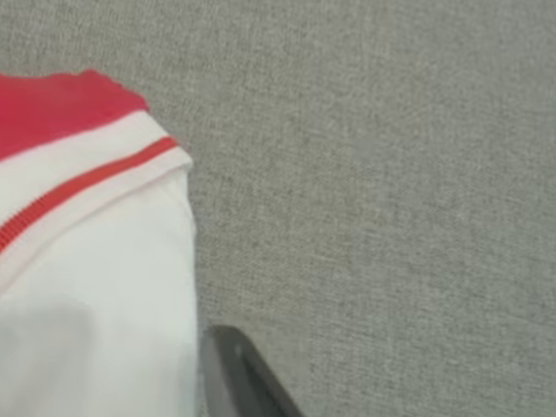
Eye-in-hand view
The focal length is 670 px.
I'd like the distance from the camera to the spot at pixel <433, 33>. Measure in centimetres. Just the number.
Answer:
27.9
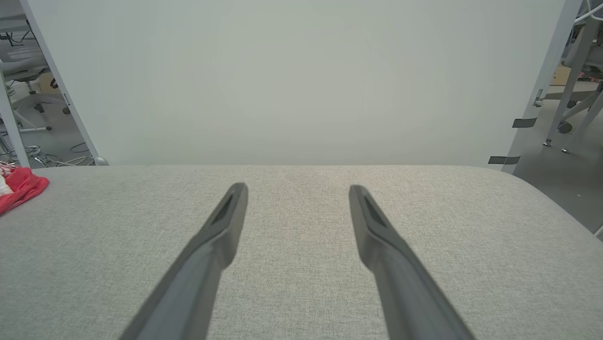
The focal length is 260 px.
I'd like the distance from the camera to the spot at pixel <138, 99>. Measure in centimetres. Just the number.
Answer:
66.4
